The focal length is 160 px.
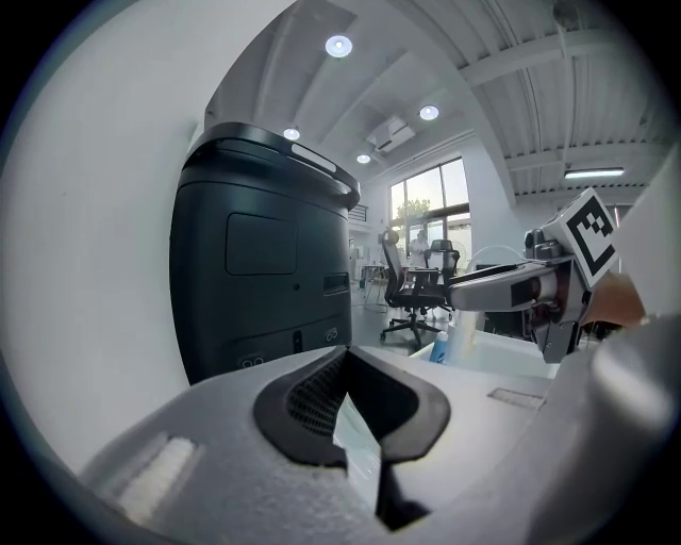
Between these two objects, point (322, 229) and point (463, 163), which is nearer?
point (322, 229)

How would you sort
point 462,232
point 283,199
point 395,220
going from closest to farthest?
point 283,199 → point 462,232 → point 395,220

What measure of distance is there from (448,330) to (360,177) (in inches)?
270.08

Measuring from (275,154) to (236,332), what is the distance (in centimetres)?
38.8

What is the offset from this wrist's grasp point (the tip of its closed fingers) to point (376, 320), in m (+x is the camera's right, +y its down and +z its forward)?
(0.478, 0.699, 2.158)

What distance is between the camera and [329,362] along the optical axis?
0.085 meters

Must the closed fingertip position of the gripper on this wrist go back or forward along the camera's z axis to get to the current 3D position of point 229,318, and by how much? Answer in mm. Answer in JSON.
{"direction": "forward", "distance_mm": 157}

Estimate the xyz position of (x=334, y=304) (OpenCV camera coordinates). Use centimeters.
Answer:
(-2.5, 10.7, 47.7)

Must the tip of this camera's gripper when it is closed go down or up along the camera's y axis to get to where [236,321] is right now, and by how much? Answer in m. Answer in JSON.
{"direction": "down", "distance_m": 0.050}

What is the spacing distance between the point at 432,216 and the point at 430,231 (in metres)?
0.556

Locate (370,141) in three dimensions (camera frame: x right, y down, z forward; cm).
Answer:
(98.0, -454.0, 473.2)

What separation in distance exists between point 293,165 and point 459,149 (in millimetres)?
5768

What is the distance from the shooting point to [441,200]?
4.837m

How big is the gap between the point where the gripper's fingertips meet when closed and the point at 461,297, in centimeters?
11.4

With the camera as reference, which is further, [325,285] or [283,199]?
[325,285]

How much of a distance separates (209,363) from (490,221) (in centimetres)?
495.8

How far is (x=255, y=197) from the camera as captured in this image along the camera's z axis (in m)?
0.296

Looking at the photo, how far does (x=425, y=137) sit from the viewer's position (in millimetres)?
3971

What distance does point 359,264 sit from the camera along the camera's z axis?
5.277 metres

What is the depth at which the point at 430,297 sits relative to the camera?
141.8 centimetres

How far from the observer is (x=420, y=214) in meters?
5.635

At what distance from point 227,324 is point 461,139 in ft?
19.755

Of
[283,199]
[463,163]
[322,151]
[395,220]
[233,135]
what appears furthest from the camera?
[395,220]

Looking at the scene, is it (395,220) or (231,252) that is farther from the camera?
(395,220)

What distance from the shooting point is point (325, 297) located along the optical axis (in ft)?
1.461

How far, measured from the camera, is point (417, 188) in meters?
5.574

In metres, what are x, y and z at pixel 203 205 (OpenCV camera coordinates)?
(-0.260, -0.119, 0.233)
